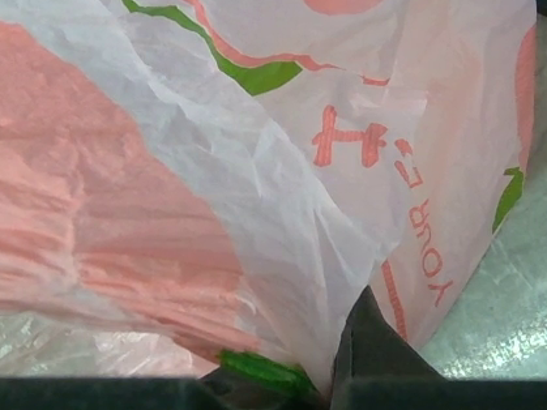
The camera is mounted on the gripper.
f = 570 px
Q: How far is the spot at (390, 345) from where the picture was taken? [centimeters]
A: 9.2 cm
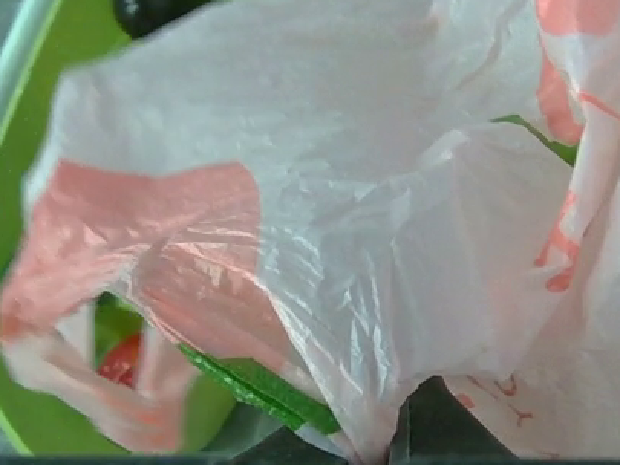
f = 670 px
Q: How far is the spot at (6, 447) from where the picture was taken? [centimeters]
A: 62.2 cm
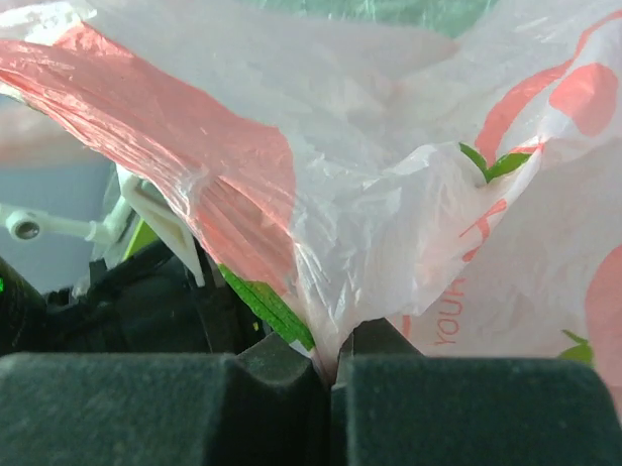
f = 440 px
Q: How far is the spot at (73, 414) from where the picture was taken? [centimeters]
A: 3.3 cm
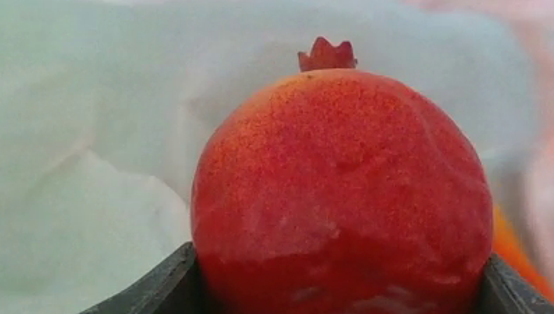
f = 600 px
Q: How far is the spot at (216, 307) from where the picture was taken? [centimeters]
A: 12.8 cm
